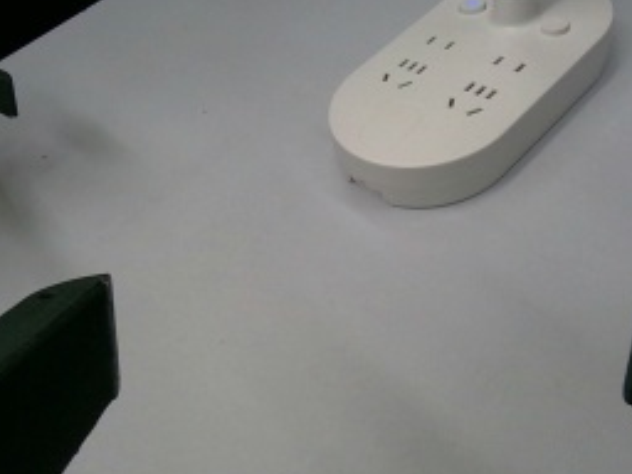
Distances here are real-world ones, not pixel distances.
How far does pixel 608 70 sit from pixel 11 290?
36.2cm

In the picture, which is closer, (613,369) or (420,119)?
(613,369)

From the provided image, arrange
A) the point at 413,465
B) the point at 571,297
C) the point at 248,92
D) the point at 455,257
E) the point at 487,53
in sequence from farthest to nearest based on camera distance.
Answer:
the point at 248,92
the point at 487,53
the point at 455,257
the point at 571,297
the point at 413,465

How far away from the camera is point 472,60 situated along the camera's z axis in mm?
284

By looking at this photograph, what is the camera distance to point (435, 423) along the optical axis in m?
0.20

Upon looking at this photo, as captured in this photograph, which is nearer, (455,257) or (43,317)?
(43,317)

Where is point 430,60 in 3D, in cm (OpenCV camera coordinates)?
(6.2, -9.5, 29.3)

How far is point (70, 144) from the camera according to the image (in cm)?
38.9

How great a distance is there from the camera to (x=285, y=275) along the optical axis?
10.49 inches

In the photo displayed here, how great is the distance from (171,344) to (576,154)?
0.722 feet

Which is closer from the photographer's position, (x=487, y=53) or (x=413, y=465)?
(x=413, y=465)

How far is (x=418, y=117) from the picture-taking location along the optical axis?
26.8 cm

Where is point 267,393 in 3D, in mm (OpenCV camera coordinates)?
(-21, 68, 230)

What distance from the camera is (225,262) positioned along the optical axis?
28.1 centimetres

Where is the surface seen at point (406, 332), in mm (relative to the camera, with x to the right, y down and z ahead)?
(39, 41, 231)

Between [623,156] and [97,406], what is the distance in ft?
0.86

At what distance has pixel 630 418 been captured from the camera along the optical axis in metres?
0.19

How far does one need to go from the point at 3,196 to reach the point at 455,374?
0.33 m

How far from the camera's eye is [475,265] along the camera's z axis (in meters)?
0.24

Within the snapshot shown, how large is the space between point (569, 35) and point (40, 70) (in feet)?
1.39

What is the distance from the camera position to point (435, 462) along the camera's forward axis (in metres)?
0.20

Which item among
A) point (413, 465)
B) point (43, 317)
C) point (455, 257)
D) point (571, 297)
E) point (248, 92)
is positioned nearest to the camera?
point (43, 317)

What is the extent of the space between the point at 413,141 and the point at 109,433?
0.19 m
